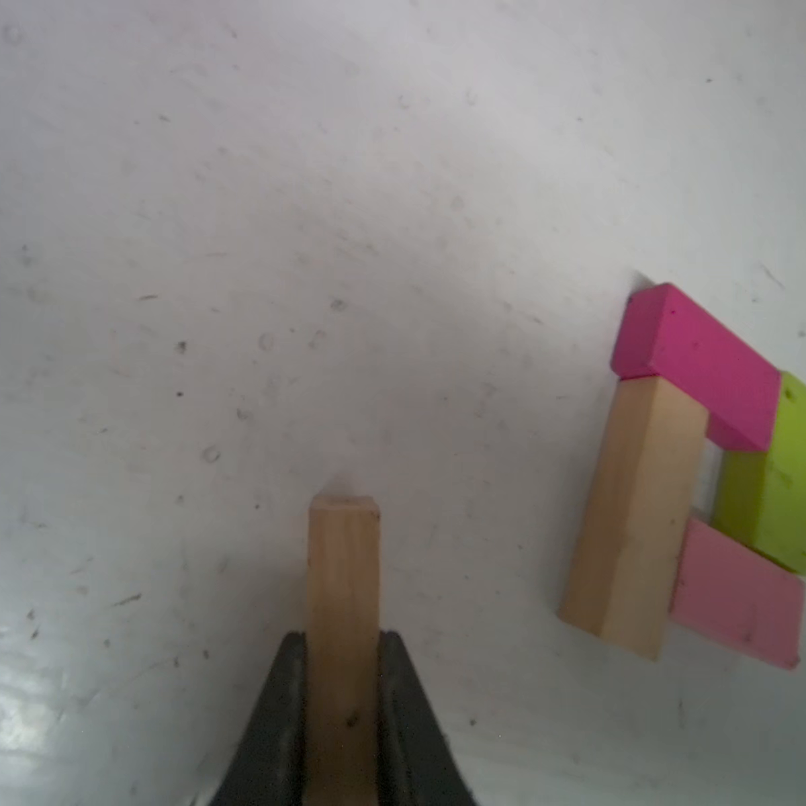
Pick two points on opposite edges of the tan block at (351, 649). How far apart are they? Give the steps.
Real span ≈ 1.4 cm
Opposite edges: (305, 649), (378, 650)
Span in the image = √((378 - 305)² + (650 - 649)²) = 73 px
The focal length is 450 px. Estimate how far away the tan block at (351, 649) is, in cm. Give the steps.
Distance from the camera = focal length × real span / span in the image = 450 × 1.4 / 73 = 8.6 cm
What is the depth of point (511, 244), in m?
0.143
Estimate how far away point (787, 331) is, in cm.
18.7
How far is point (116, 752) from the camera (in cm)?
9.6
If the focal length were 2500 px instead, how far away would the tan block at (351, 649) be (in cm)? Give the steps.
Distance from the camera = focal length × real span / span in the image = 2500 × 1.4 / 73 = 47.9 cm
